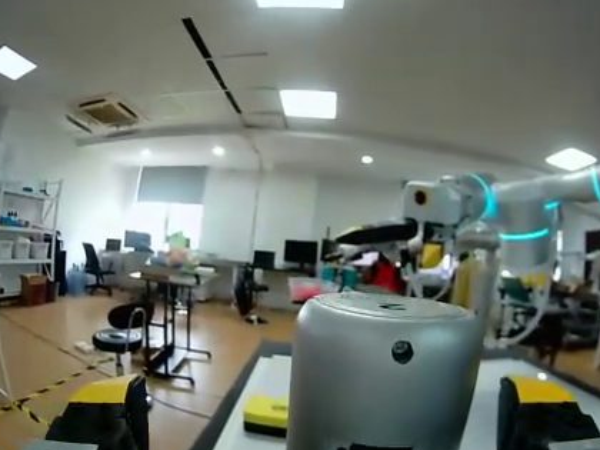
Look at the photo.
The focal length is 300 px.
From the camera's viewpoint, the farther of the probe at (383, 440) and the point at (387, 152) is the point at (387, 152).
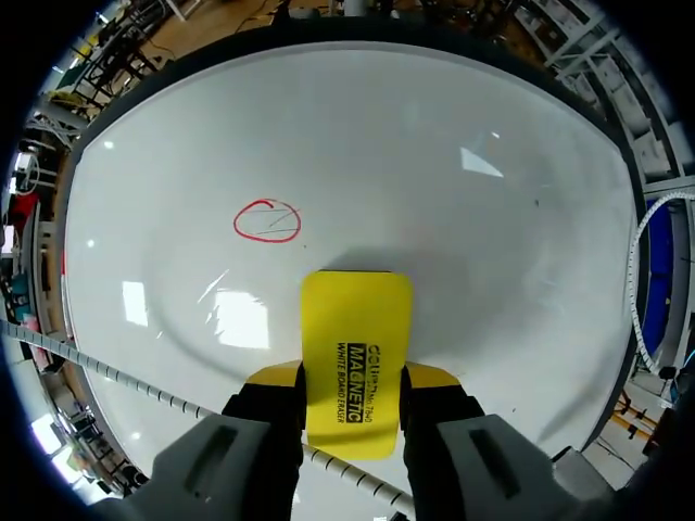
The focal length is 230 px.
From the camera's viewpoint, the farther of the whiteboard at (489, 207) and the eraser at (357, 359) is the whiteboard.
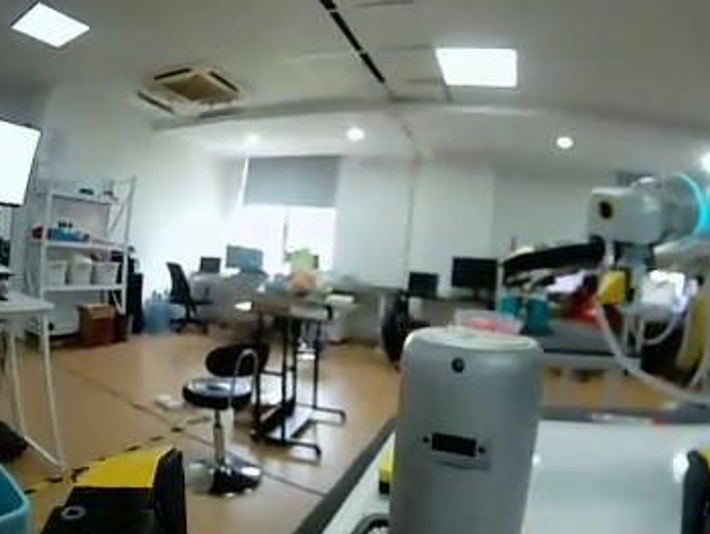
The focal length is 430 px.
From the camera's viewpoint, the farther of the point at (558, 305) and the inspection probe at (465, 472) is the point at (558, 305).
